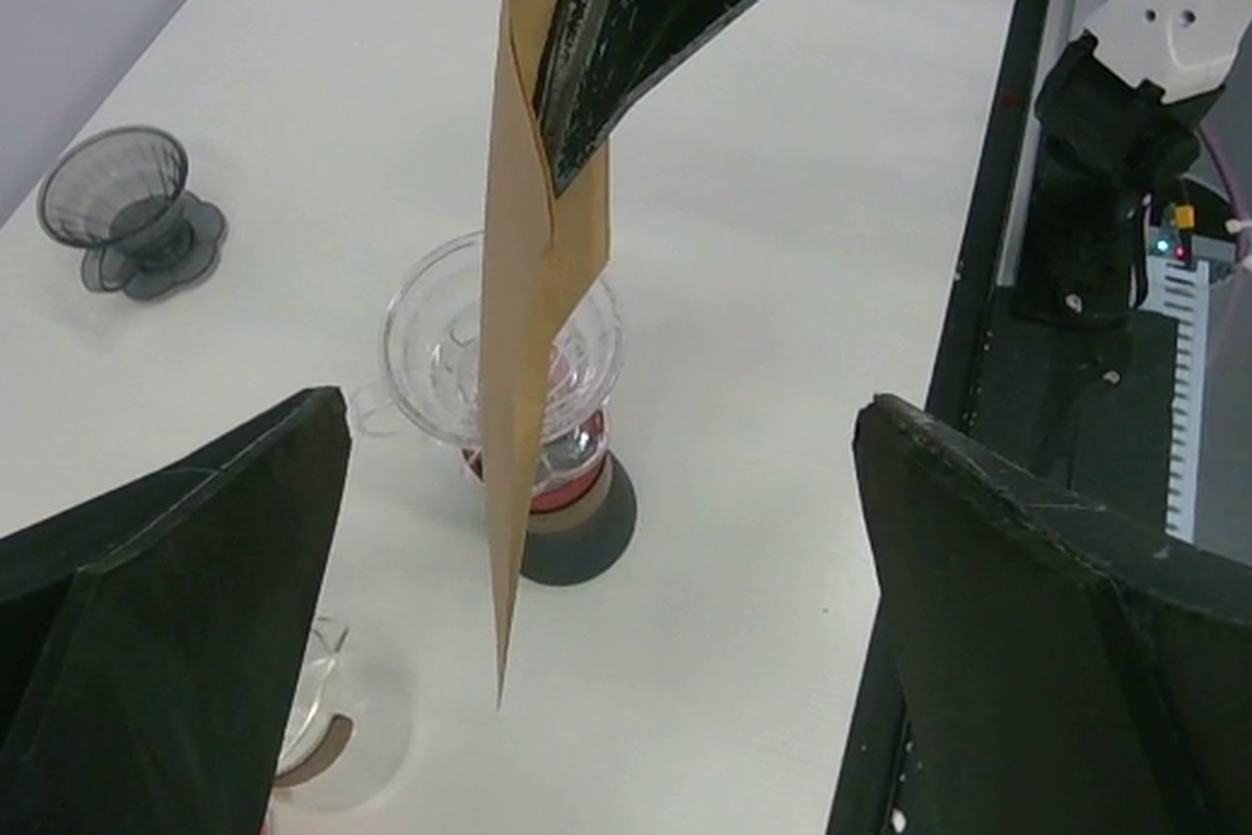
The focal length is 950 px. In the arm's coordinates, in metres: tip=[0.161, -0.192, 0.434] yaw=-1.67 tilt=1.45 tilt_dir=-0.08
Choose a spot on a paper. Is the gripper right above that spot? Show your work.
Paper: pixel (546, 247)
Spot straight below the gripper: (692, 765)
Offset right in the image ≈ -0.005 m
Offset up in the image ≈ 0.021 m
Image right, in the arm's axes = (cos(yaw), sin(yaw)) = (cos(-1.67), sin(-1.67)) = (-0.099, -0.995)
Image up, in the arm's axes = (-sin(yaw), cos(yaw)) = (0.995, -0.099)
Move = offset right × image right + offset up × image up = -0.005 × (-0.099, -0.995) + 0.021 × (0.995, -0.099) = (0.021, 0.003) m
New position = tip + move = (0.161, -0.192) + (0.021, 0.003) = (0.182, -0.189) m
Distance to move = √(0.021² + 0.003²) = 0.021 m
Lined up (within 0.02 m)? 0.021 ≥ 0.02, so no
